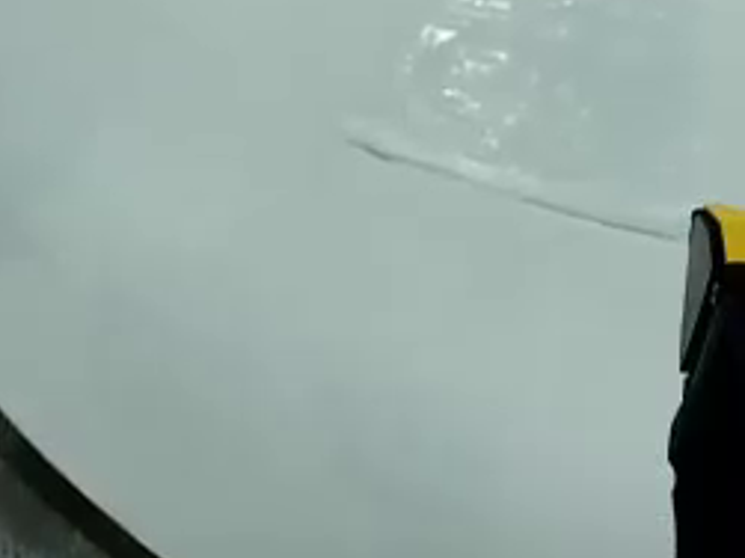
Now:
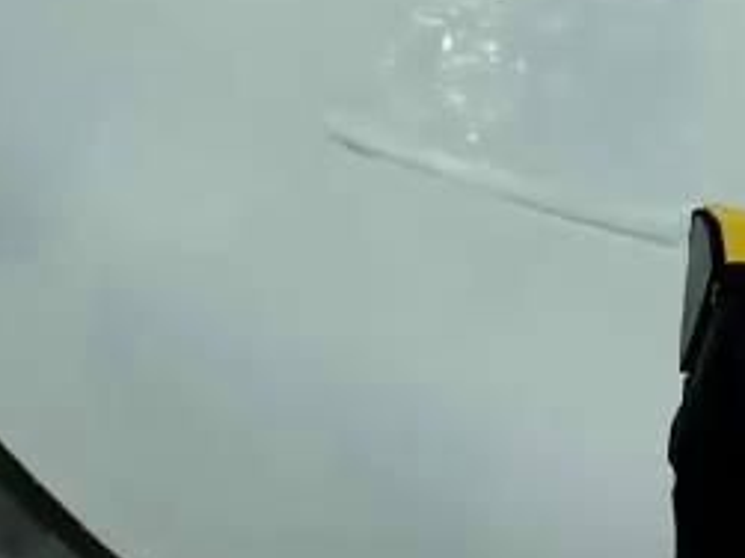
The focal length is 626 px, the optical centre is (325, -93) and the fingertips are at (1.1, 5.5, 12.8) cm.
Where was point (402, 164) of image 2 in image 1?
[424, 168]
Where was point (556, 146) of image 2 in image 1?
[569, 152]
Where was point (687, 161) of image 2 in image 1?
[693, 169]
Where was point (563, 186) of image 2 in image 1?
[586, 188]
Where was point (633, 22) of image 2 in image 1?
[639, 31]
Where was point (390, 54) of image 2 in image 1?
[407, 62]
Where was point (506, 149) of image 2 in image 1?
[527, 154]
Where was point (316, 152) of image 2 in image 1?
[320, 158]
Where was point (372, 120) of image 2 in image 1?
[392, 126]
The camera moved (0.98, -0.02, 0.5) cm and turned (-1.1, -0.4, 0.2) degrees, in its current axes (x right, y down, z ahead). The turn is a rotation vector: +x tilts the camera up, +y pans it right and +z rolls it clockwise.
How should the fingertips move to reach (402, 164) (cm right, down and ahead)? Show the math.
Match in image 1: (424, 168)
Lens distortion: too large to triangulate
Depth ≈ 25.7 cm
Right of the camera ≈ 3.3 cm
Down from the camera ≈ 11.3 cm
From the fingertips = (right, down, depth) - fingertips = (3.3, 11.3, 25.7) - (1.1, 5.5, 12.8) = (2.2, 5.8, 12.9) cm
Would the fingertips close on that exact spot? no
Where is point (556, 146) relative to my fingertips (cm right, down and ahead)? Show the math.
Match in image 1: (569, 152)
Lens distortion: too large to triangulate
Depth ≈ 25.8 cm
Right of the camera ≈ 10.6 cm
Down from the camera ≈ 11.0 cm
From the fingertips = (right, down, depth) - fingertips = (10.6, 11.0, 25.8) - (1.1, 5.5, 12.8) = (9.5, 5.5, 13.0) cm
Would the fingertips close on that exact spot? no
